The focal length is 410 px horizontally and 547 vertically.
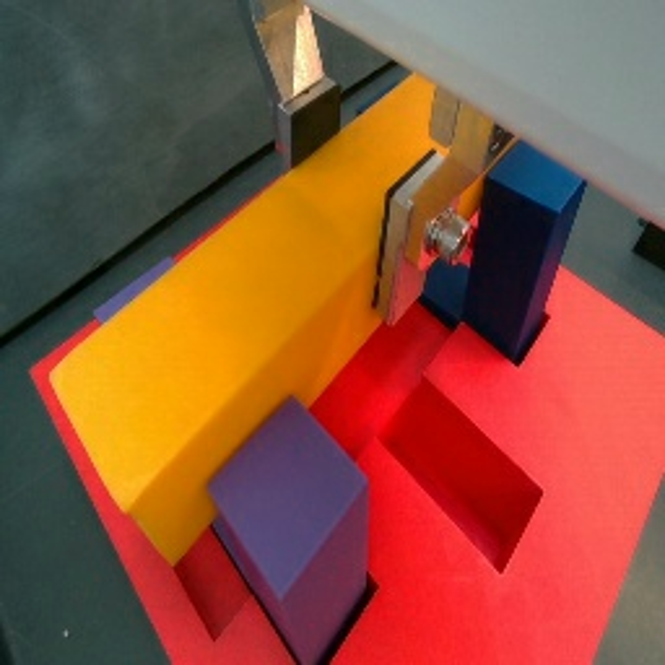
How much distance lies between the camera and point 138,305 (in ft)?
0.353

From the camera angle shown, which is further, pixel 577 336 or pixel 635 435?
pixel 577 336

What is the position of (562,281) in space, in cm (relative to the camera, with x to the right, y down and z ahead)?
(12.8, -2.2, 21.8)

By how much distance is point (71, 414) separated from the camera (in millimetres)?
93

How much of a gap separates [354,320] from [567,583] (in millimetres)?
109

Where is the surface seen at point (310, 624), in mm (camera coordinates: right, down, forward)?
(-4, 62, 115)

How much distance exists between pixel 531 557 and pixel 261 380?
0.393ft

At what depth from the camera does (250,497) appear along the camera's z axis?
0.101 metres

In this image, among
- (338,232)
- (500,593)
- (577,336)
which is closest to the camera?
(338,232)

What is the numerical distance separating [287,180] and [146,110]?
0.238 meters

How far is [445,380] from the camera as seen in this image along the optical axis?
190 mm

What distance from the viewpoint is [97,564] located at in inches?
8.02

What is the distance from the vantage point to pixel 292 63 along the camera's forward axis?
0.124 meters

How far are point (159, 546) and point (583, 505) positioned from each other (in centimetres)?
15.7

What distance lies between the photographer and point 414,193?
0.107 meters

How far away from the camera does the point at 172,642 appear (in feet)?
0.458

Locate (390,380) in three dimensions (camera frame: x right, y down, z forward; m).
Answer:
(0.033, 0.017, 0.202)

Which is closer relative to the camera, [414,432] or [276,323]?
[276,323]

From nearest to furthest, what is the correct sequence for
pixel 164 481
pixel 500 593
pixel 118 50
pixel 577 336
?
pixel 164 481 < pixel 500 593 < pixel 577 336 < pixel 118 50

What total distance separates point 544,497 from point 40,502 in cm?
25.1

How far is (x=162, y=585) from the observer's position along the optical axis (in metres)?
0.149

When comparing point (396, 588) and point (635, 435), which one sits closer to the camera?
point (396, 588)

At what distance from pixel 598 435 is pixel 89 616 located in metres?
0.242
